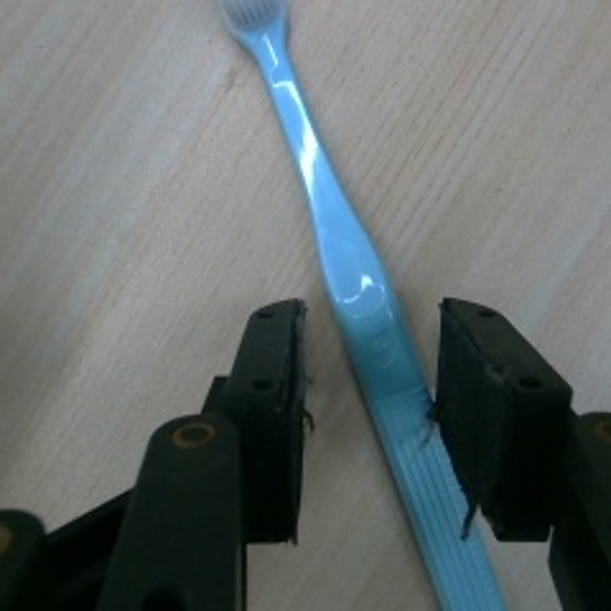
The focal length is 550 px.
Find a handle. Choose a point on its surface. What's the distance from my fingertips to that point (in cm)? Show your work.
Where the fingertips would meet: pixel (375, 342), depth: about 11.4 cm
Handle: pixel (350, 255), depth: about 10.3 cm
Forward = object depth - fingertip depth = 10.3 - 11.4 = -1.1 cm
Right of the fingertips: about -0.6 cm
Down from the fingertips: about -1.7 cm
Straight-line distance = sqrt(forward^2 + right^2 + down^2) = sqrt((-1.1)^2 + (-0.6)^2 + (-1.7)^2) = 2.1 cm
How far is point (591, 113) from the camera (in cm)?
11.3
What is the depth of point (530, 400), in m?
0.065
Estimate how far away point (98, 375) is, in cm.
11.3
